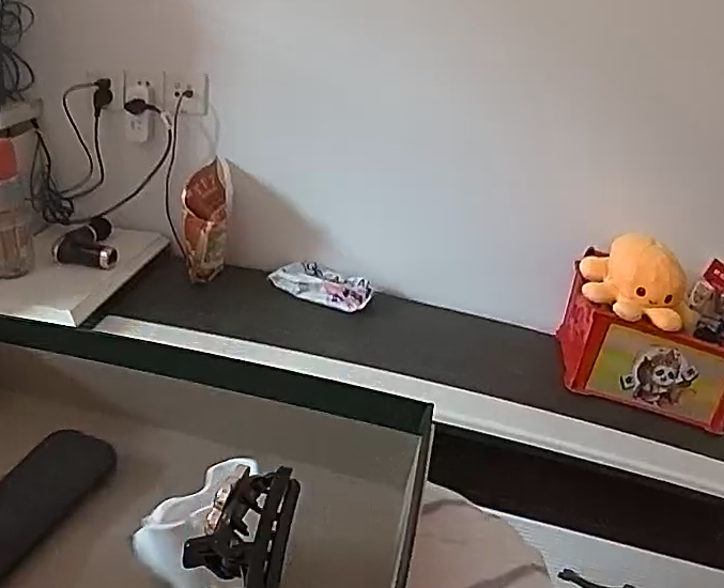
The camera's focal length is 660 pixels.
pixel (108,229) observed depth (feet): 4.2
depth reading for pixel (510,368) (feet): 3.7
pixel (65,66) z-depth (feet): 4.0
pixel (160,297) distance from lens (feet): 3.8
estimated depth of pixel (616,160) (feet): 3.8
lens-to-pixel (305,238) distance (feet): 4.3
